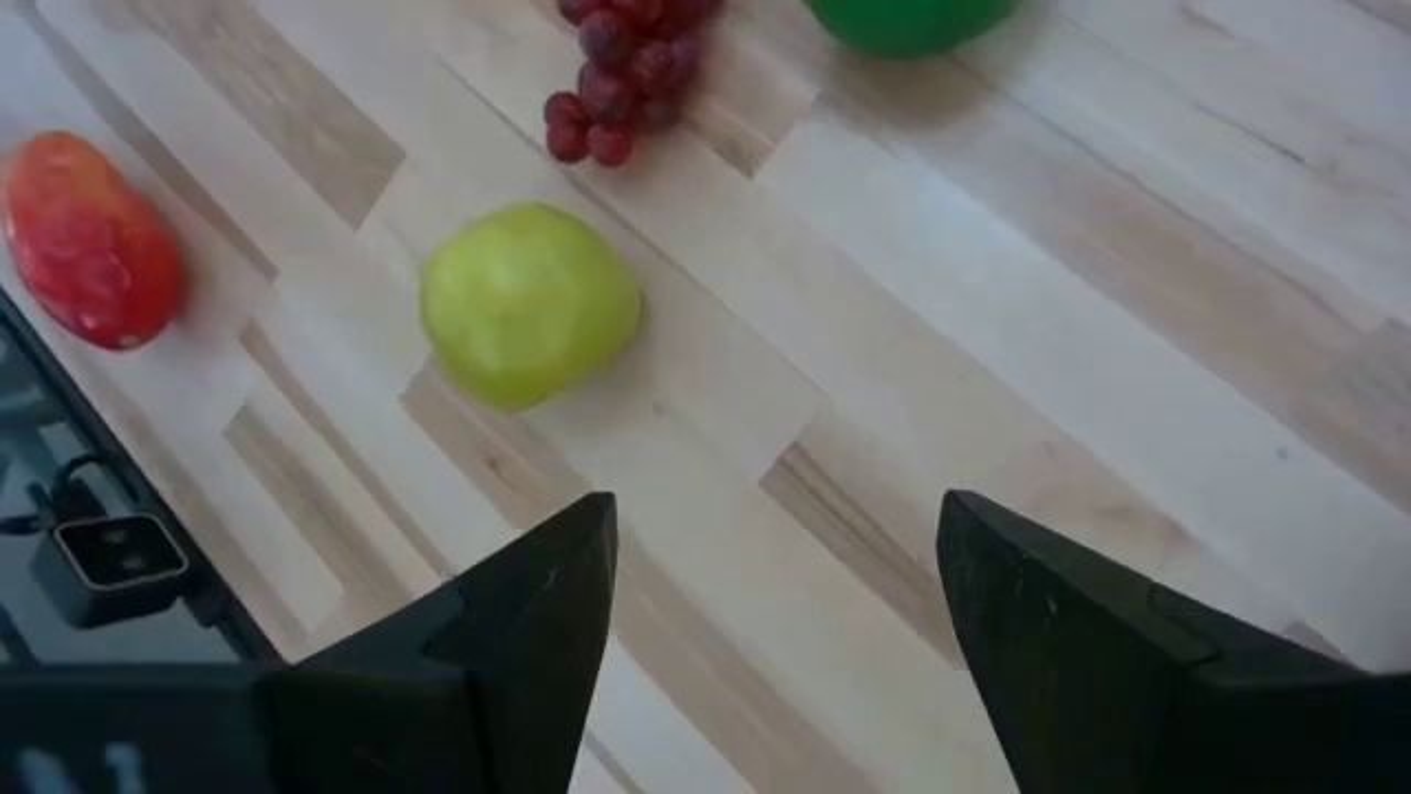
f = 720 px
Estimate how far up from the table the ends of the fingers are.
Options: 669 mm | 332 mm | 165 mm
165 mm

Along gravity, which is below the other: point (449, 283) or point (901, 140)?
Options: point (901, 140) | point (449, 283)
point (901, 140)

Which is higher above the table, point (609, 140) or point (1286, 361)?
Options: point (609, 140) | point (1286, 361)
point (609, 140)

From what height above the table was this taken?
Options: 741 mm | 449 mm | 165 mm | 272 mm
272 mm

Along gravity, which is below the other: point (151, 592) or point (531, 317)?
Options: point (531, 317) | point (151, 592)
point (151, 592)

